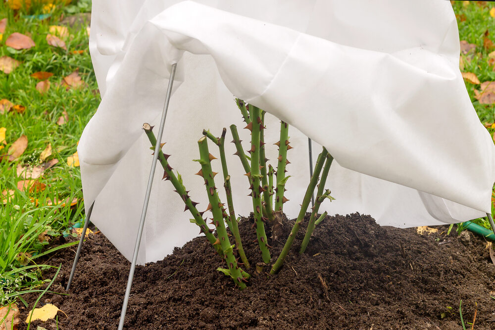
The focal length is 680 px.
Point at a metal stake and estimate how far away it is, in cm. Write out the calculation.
Pixel: (80, 246)
Edges: (67, 290), (93, 202)
Apparent span = sqrt((93 - 67)**2 + (290 - 202)**2) = 92 px
Physical span ~ 15.0 cm
Depth = focal length * physical span / apparent span = 680 * 15.0 / 92 = 110.9 cm
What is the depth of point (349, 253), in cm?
119.3
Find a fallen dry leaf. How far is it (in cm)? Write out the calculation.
Pixel: (43, 313)
Edges: (25, 318), (60, 309)
Apparent span = sqrt((60 - 25)**2 + (318 - 309)**2) = 36 px
Physical span ~ 5.7 cm
Depth = focal length * physical span / apparent span = 680 * 5.7 / 36 = 107.7 cm
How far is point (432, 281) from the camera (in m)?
1.140
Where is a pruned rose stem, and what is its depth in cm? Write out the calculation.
Pixel: (256, 183)
Edges: (253, 106), (265, 263)
Apparent span = sqrt((265 - 253)**2 + (263 - 106)**2) = 157 px
Physical span ~ 25.5 cm
Depth = focal length * physical span / apparent span = 680 * 25.5 / 157 = 110.4 cm
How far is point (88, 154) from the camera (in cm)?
97.7
